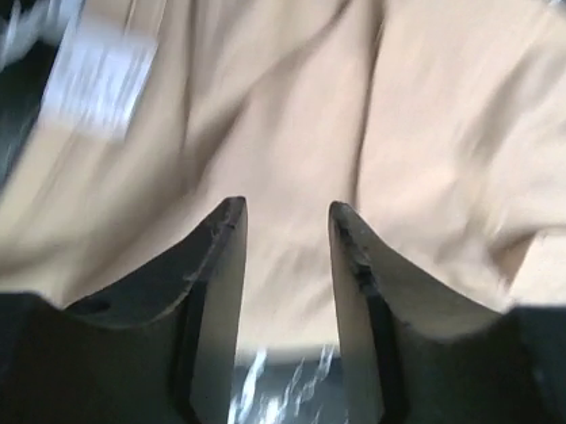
**The tan cloth at x=351, y=56: still ahead of the fingertips after they advance 0.06 metres in the direction they face? Answer in JSON.**
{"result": true}

**How much lateral travel brings the tool tip in line with the tan cloth at x=351, y=56 (m)? Answer in JSON. Use signs: + is right.**
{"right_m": 0.026}

**How far away is the white label at x=100, y=67 from the hand's fingertips (m)? Answer in JSON.**
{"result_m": 0.080}

